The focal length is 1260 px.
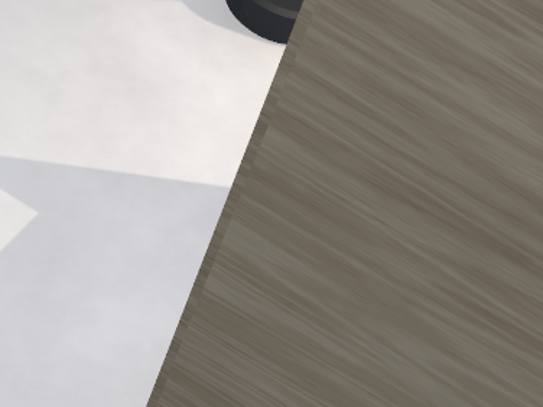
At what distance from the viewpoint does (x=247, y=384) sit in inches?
22.10

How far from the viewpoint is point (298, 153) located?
457 mm

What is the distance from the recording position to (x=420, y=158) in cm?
43.0

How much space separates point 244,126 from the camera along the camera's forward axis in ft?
3.00

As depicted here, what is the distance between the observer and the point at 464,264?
0.45m

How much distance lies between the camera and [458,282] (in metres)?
0.46

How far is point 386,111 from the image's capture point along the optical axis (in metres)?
0.42

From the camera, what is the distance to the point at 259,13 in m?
0.96
